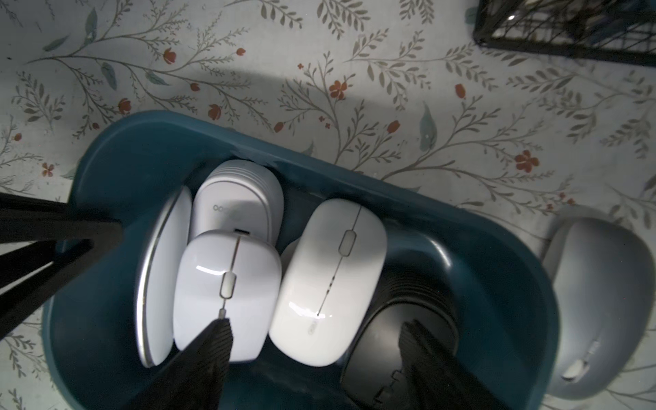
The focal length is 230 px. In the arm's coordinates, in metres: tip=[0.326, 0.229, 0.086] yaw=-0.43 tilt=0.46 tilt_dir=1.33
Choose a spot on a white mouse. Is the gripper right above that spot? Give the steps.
White mouse: at (336, 263)
Going straight down, the gripper lands at: (325, 295)
Error right in the picture: about 0.006 m
Error up in the picture: about 0.016 m
Picture right, in the arm's axes = (cos(yaw), sin(yaw)) = (cos(-0.43), sin(-0.43)) = (0.909, -0.417)
Picture up, in the arm's axes = (-sin(yaw), cos(yaw)) = (0.417, 0.909)
Move = error right * picture right + error up * picture up = 0.006 * (0.909, -0.417) + 0.016 * (0.417, 0.909) = (0.012, 0.012) m
Target = tip + move = (0.326, 0.229) + (0.012, 0.012) = (0.338, 0.241) m
Distance to move = sqrt(0.012^2 + 0.012^2) = 0.017 m
Lined up (within 0.02 m)? 0.017 < 0.02, so yes
